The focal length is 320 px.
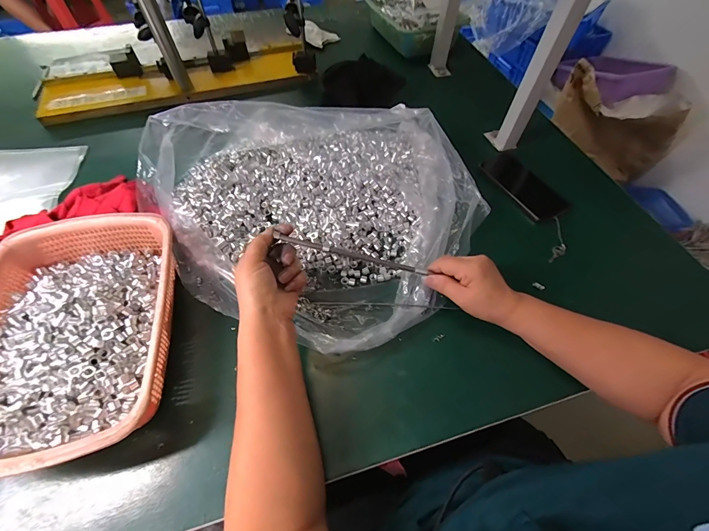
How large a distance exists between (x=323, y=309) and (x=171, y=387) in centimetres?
20.7

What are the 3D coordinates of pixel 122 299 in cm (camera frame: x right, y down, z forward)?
(-29.4, 4.3, 40.9)

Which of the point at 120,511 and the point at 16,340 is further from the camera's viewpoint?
the point at 16,340

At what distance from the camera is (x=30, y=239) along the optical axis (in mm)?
426

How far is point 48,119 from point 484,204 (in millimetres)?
869

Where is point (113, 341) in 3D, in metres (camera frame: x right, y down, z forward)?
(-0.282, 0.089, 0.380)

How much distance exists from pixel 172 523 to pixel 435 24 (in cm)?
97.7

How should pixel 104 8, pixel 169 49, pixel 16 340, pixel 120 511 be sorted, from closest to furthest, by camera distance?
pixel 120 511 < pixel 16 340 < pixel 169 49 < pixel 104 8

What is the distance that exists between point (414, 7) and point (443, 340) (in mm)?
760

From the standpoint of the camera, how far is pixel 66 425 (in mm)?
339

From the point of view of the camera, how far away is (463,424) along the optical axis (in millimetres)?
383

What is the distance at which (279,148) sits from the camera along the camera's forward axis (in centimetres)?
57.2

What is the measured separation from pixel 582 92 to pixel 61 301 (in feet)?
5.233

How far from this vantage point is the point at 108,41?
0.871 m

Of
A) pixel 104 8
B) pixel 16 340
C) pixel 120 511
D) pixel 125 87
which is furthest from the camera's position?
pixel 104 8

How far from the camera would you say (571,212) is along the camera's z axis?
545 mm

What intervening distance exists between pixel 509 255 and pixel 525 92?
29.1 centimetres

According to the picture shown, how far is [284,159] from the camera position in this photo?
570 millimetres

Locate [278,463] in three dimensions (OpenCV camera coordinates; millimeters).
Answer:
(-69, 180, 294)

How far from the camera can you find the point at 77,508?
329 mm

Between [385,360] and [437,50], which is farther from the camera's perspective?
[437,50]

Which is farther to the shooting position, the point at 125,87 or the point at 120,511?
the point at 125,87

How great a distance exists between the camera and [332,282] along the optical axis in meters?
0.479
